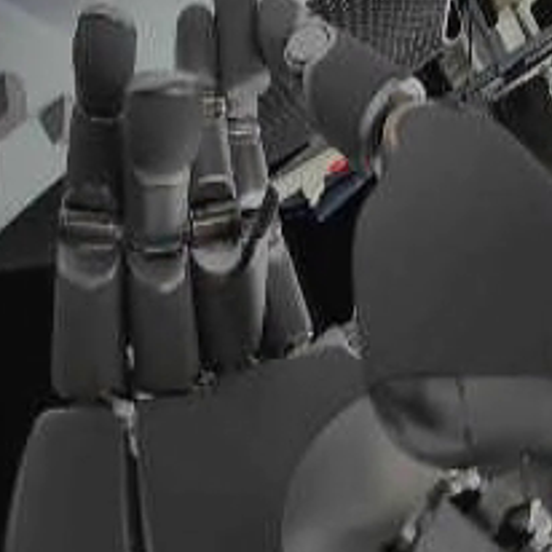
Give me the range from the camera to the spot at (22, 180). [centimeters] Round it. Looks like 23 cm.
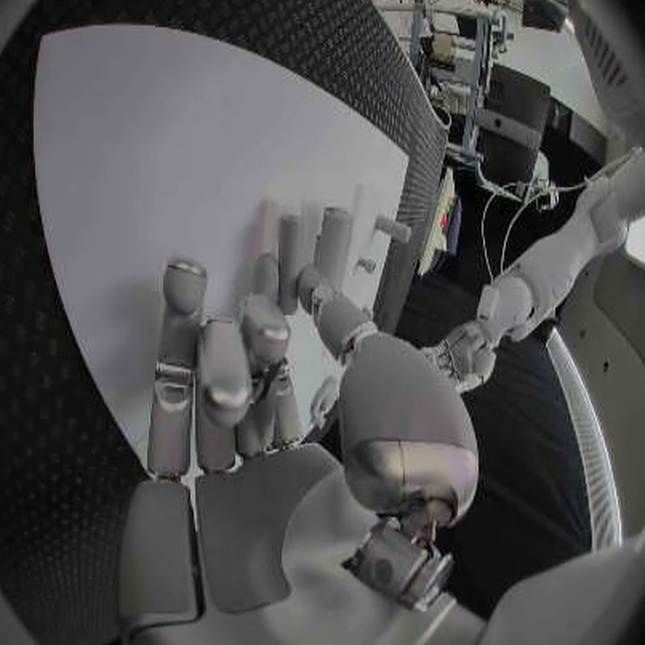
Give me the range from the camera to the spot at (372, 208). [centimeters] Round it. Looks like 24 cm.
